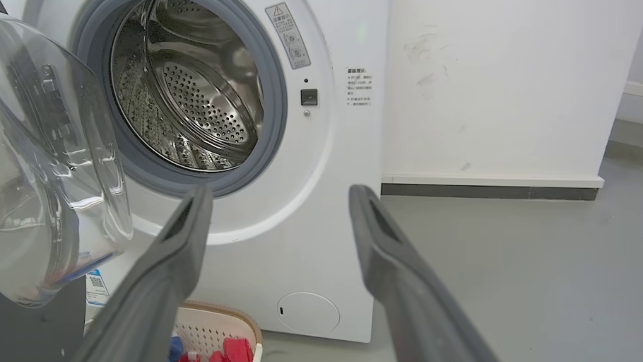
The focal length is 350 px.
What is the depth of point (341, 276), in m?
0.569
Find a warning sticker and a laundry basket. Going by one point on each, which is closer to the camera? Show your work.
Warning sticker: pixel (278, 11), depth ~ 42.7 cm
Laundry basket: pixel (209, 322), depth ~ 59.4 cm
Comparison: 42.7 < 59.4
Closer to the camera: warning sticker
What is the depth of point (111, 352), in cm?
6.2
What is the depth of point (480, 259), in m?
0.833
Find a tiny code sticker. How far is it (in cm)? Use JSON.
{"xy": [96, 290], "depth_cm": 72.8}
